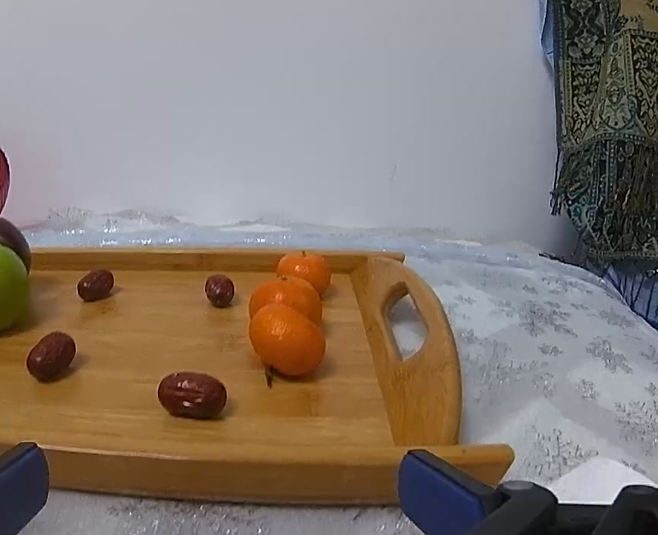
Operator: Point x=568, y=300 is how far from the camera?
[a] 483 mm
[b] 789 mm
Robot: [a] 483 mm
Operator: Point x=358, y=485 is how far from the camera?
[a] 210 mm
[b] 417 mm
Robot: [a] 210 mm
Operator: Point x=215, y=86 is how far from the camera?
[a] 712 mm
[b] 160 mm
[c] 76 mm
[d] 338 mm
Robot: [a] 712 mm
